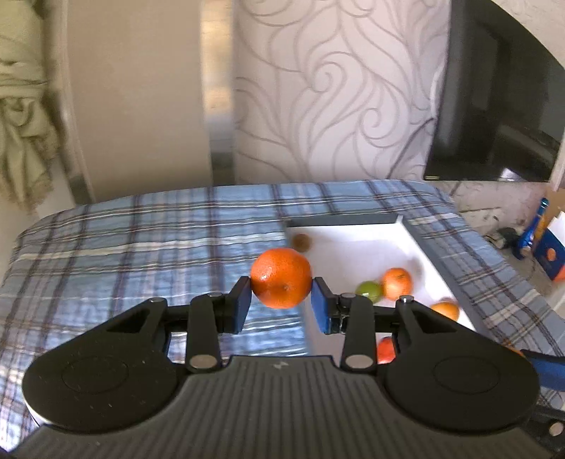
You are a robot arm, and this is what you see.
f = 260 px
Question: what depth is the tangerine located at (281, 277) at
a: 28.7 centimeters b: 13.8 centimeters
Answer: b

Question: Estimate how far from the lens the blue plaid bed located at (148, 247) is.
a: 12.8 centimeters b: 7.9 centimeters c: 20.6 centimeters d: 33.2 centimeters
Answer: d

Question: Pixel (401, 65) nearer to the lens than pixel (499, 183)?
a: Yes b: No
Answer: a

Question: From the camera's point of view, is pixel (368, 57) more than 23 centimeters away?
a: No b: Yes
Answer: b

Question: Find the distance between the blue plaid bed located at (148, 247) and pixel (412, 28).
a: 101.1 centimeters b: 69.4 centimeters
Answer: b

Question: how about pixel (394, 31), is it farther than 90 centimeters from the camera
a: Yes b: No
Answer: b

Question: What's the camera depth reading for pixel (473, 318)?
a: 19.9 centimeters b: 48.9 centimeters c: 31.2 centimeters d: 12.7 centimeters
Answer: a

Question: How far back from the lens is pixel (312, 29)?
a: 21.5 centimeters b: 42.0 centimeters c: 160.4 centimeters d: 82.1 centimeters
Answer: b

